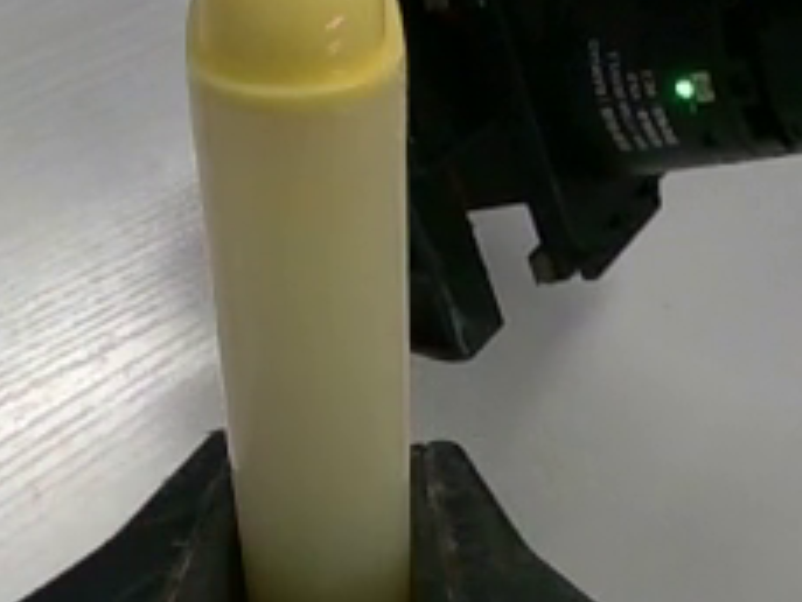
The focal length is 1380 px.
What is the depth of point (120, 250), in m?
0.429
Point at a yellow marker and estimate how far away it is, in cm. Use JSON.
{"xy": [292, 22], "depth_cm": 8.7}
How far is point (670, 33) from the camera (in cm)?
32.2
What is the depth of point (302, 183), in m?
0.093
